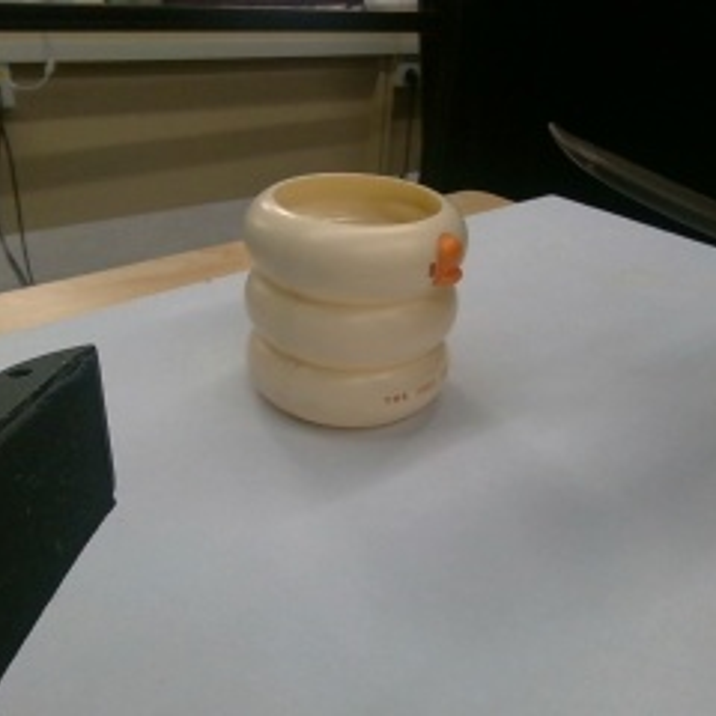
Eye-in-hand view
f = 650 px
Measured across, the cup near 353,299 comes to 9.6 cm.
